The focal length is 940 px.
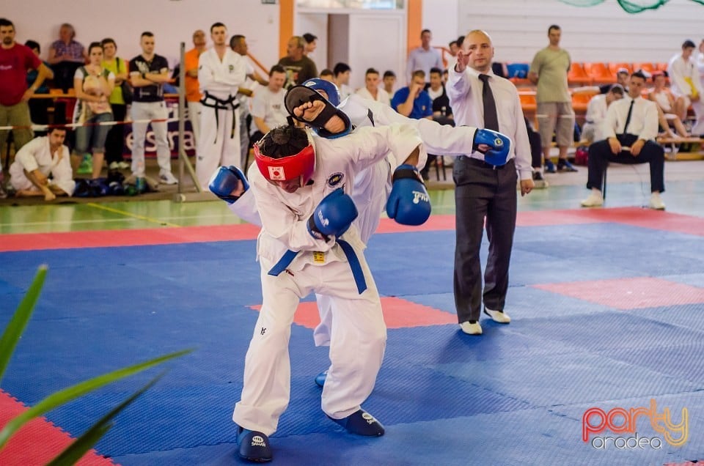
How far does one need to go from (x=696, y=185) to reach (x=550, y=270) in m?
7.43

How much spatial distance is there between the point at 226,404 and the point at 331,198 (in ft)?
4.32

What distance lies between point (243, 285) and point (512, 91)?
258 centimetres

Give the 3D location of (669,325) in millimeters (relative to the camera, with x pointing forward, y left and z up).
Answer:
(6121, -2064, -604)

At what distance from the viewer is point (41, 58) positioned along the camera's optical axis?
14938 millimetres

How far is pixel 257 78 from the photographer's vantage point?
42.0ft

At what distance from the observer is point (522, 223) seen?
414 inches

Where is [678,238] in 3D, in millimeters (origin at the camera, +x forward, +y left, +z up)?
(9641, -3348, -56)

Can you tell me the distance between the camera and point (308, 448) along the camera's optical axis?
12.8ft

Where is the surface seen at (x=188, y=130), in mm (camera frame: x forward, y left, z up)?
(15344, 2662, 1681)

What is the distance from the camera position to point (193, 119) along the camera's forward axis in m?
12.5

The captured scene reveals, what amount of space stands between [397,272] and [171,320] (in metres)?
2.35

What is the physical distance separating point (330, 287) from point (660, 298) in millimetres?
3770

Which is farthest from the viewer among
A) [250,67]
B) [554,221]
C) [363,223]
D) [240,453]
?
[250,67]

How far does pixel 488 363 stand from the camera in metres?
5.24

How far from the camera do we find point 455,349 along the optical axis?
5.54 meters

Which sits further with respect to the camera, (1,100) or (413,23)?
(413,23)

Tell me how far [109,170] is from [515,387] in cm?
955

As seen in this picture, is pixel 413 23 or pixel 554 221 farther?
pixel 413 23

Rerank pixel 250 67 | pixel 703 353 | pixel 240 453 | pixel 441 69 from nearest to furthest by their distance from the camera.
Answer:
pixel 240 453, pixel 703 353, pixel 250 67, pixel 441 69

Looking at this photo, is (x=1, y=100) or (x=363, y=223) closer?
(x=363, y=223)

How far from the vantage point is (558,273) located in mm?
7859

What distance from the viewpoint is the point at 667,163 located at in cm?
1773
